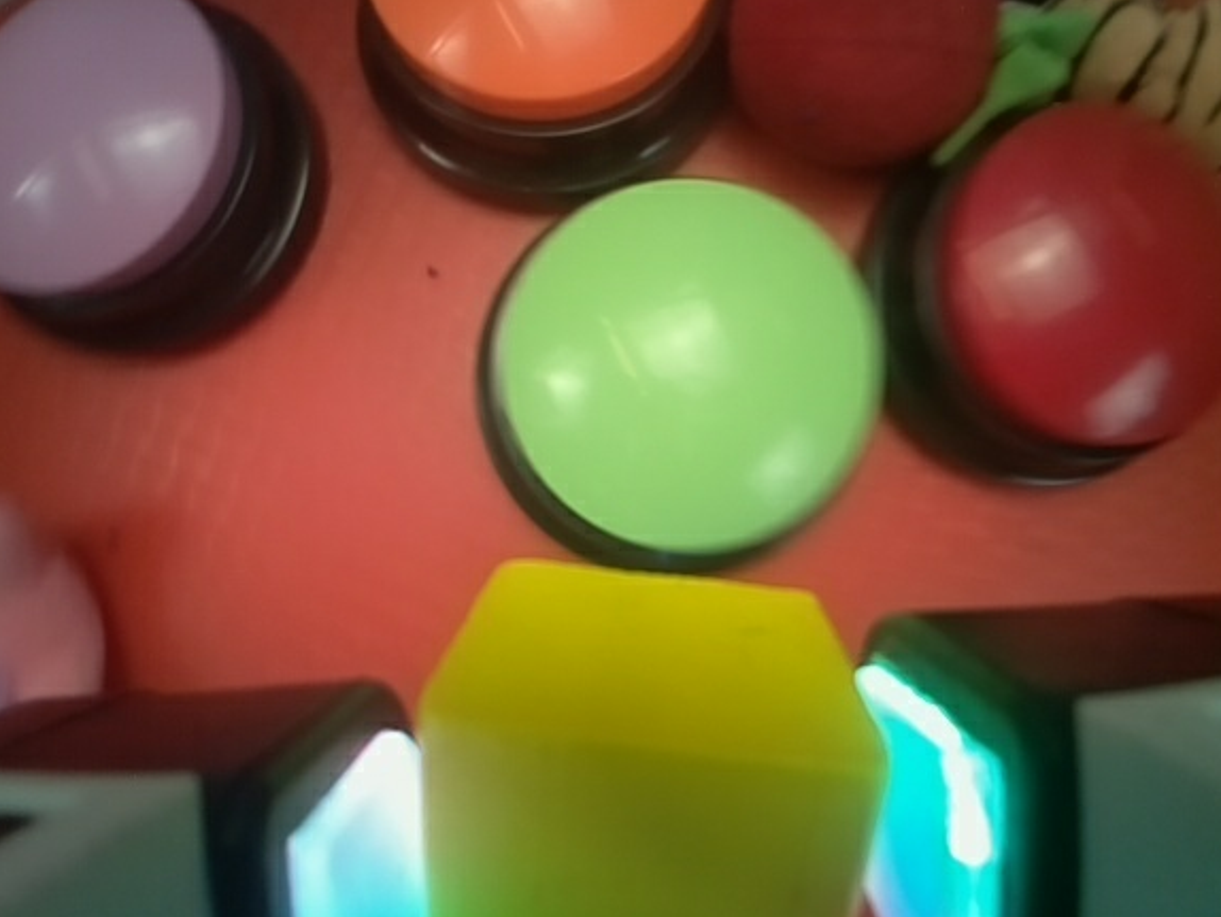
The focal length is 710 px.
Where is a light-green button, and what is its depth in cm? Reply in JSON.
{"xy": [686, 354], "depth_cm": 13.1}
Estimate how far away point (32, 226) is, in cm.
12.9
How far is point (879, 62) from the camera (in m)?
0.129
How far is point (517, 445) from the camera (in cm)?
13.5
